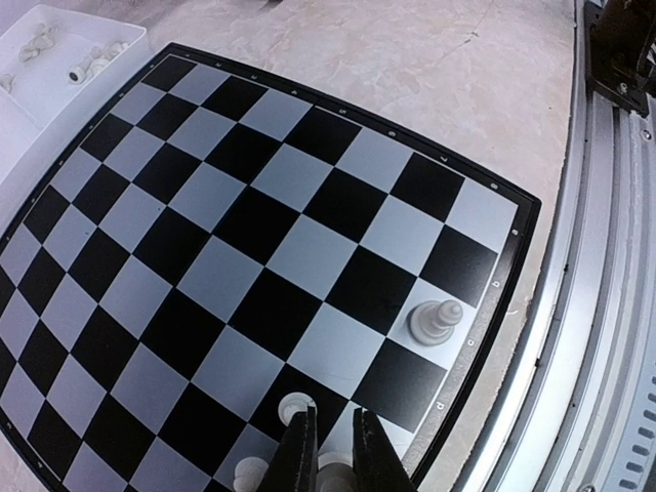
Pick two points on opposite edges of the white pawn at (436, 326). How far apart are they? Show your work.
Real size ≈ 1.8 cm
Edge pixels: (435, 301), (437, 344)
Size in pixels = √((437 − 435)² + (344 − 301)²) = 43 px
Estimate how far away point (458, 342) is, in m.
0.151
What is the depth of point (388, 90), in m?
0.228
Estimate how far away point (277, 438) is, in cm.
13.7
